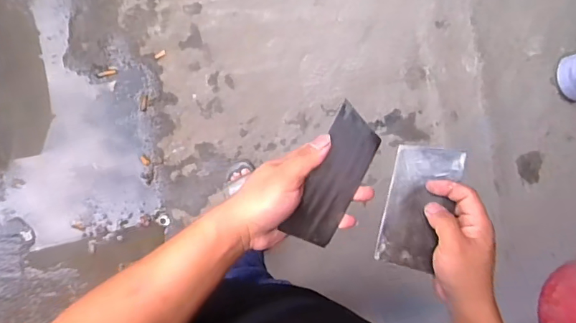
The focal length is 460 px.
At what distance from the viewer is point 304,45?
1.315 m

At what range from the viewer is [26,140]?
4.226ft

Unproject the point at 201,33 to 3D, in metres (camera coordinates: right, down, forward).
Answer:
(-0.251, -0.372, 1.330)

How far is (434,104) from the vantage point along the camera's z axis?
131.8 centimetres

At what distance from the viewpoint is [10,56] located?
4.218ft

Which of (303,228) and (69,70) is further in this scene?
(69,70)

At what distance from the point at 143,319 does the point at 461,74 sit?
120.8cm

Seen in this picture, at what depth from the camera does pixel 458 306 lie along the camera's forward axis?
1.439 feet

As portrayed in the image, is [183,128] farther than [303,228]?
Yes

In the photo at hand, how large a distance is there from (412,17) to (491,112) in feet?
1.208

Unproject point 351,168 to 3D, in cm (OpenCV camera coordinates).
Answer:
(6.4, 0.7, 45.5)

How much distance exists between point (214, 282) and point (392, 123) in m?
1.006

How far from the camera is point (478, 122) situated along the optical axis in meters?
1.341

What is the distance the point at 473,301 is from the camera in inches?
16.98

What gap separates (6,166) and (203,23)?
0.678 m

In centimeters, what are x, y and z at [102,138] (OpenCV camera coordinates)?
(-53.0, -6.5, 131.0)

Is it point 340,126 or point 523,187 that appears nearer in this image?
point 340,126

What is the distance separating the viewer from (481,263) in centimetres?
43.2

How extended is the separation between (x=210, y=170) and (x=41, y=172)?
465 millimetres

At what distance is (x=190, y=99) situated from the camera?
1.339 meters

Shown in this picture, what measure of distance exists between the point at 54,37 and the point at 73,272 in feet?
2.158
